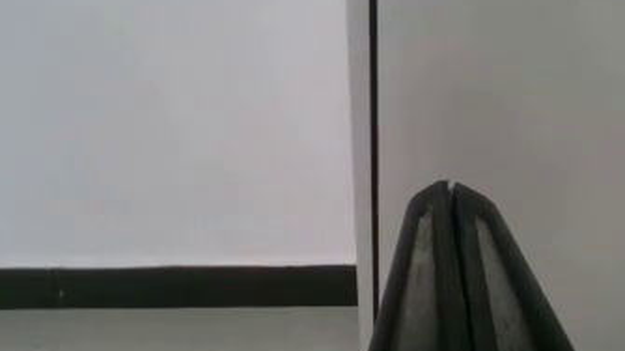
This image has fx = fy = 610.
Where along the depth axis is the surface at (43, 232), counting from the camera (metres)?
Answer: 0.690 metres
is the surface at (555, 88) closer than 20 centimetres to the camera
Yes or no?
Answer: No
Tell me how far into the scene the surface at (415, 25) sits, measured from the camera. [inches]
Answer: 9.1 inches
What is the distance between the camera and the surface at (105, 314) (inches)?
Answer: 29.2 inches
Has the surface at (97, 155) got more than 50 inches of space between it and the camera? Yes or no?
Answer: No
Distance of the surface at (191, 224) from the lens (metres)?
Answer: 0.666 metres
